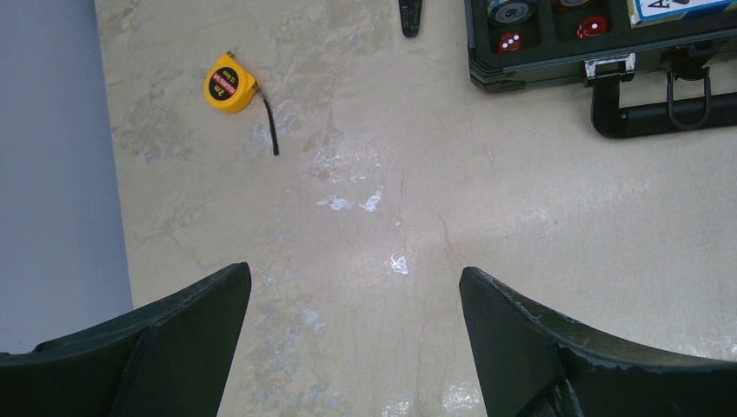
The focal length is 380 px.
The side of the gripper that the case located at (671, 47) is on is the right.
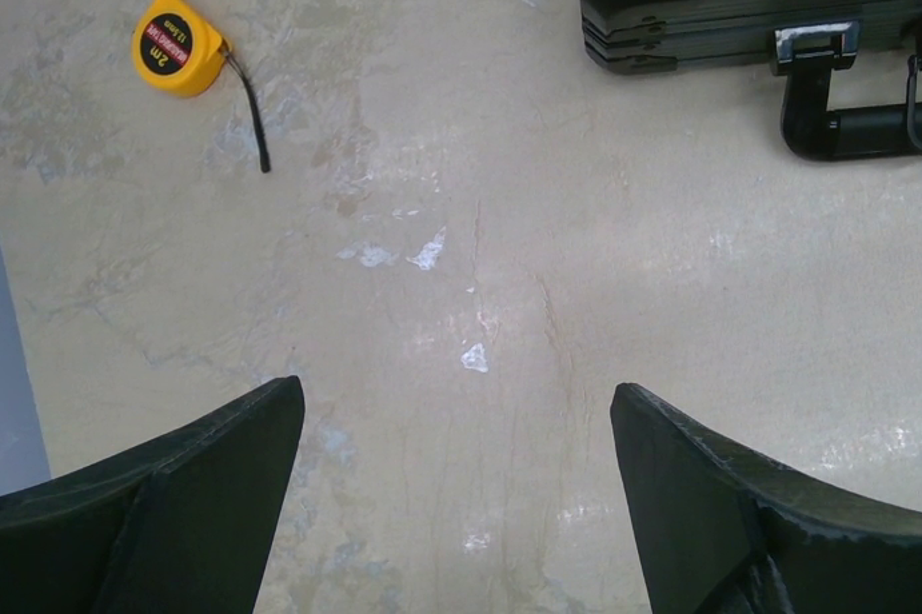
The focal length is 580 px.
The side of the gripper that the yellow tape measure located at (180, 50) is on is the left.
